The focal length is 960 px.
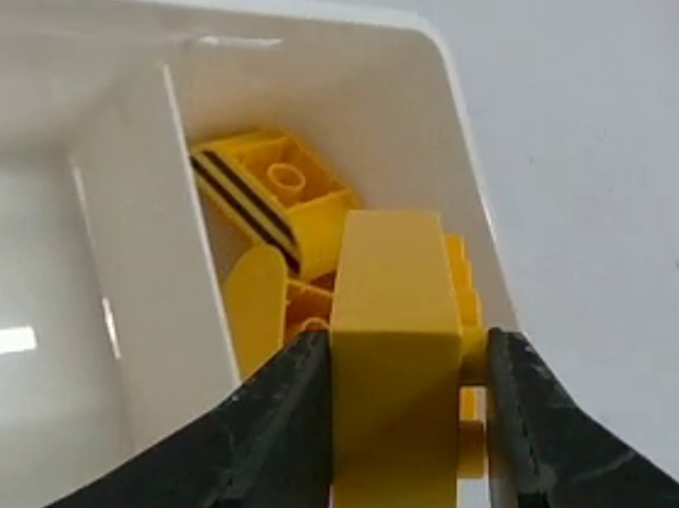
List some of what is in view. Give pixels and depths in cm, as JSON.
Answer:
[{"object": "yellow brick", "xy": [399, 357], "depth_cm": 13.8}]

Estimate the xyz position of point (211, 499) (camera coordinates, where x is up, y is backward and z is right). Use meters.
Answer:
(-0.021, -0.084, -0.011)

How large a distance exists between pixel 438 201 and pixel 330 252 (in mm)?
38

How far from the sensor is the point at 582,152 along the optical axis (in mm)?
498

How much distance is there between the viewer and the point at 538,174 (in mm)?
470

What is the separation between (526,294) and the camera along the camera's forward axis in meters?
0.438

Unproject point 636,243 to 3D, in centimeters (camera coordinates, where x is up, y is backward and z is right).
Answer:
(0.6, -50.6, 16.2)

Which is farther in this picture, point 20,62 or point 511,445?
point 20,62

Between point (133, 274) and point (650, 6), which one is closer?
point (133, 274)

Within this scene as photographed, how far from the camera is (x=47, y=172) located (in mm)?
311

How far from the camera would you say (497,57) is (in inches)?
18.70

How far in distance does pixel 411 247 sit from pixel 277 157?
6.86 inches

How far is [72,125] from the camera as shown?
29.8cm

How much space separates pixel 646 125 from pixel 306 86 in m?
0.296

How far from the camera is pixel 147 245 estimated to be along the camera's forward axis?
0.928ft

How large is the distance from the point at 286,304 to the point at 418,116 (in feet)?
0.243

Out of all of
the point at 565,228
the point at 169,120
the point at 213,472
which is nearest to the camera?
the point at 213,472

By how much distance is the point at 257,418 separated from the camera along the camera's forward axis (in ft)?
0.349
